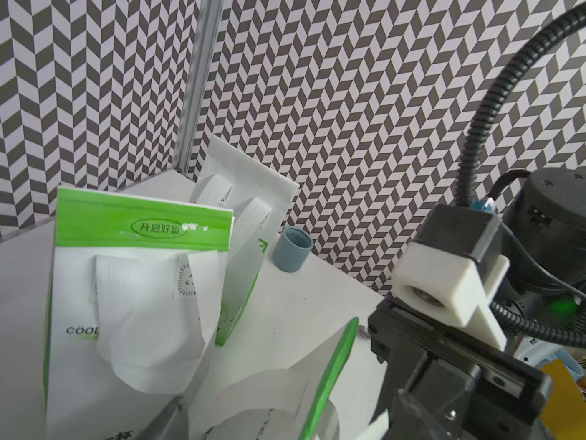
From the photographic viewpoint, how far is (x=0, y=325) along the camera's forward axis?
30.9cm

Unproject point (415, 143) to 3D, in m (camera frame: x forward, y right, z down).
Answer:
(0.641, 0.264, -0.152)

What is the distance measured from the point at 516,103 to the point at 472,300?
2.008 ft

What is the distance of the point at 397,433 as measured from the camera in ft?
0.291

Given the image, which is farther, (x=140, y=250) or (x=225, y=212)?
(x=225, y=212)

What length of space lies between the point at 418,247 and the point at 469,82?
22.95 inches

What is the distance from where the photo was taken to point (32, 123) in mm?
374

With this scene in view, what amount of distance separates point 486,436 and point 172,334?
22.2 cm

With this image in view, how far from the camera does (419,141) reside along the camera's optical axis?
0.638m

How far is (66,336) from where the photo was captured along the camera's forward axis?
0.173 metres

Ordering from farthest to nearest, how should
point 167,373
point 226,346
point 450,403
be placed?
point 226,346 > point 167,373 > point 450,403

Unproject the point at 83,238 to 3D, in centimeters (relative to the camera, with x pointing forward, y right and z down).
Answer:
(16.2, -12.7, 1.1)

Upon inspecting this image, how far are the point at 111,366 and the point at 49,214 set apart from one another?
1.287ft

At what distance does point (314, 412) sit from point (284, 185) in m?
0.240

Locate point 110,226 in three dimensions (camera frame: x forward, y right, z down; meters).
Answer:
(0.171, -0.115, 0.005)

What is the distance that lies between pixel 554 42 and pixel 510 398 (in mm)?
176

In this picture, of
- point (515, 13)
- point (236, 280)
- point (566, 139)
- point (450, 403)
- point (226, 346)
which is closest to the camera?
point (450, 403)

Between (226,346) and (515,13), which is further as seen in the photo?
(515,13)

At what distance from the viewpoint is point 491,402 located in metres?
0.163

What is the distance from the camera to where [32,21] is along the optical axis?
33.3 centimetres

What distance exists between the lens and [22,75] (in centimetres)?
34.3

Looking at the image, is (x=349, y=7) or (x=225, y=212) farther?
(x=349, y=7)

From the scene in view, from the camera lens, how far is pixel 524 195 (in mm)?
183
